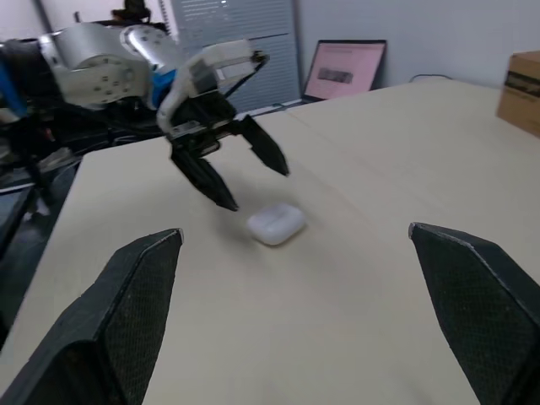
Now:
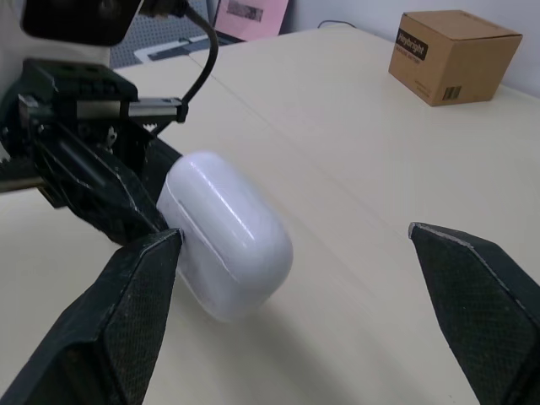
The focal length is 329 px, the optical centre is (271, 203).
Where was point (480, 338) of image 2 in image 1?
on the gripper
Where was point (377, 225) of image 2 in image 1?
hidden
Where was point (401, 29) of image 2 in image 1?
[510, 71]
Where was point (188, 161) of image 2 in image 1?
moved
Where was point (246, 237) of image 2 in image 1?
moved
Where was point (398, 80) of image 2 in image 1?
[509, 123]
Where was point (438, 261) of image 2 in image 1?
on the gripper
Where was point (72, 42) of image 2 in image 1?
moved
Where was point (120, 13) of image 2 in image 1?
moved
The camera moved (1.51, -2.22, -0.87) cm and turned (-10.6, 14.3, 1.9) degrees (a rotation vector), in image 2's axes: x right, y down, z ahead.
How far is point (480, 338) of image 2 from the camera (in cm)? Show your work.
In image 1: it moves with the camera, so can't triangulate
Depth by eye ≈ 7.0 cm
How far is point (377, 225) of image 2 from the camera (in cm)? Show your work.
In image 1: hidden, so can't triangulate
Depth by eye ≈ 31.0 cm
